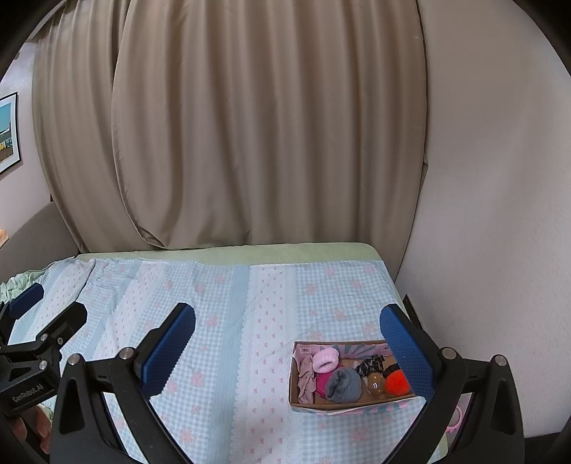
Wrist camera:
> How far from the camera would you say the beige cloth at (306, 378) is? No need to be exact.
47 cm.
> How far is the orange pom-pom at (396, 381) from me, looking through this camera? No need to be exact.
40 cm.
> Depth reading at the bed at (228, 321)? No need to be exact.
68 cm.
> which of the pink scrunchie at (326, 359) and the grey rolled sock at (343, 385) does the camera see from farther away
The pink scrunchie.
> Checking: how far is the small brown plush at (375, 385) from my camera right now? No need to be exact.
44 cm.
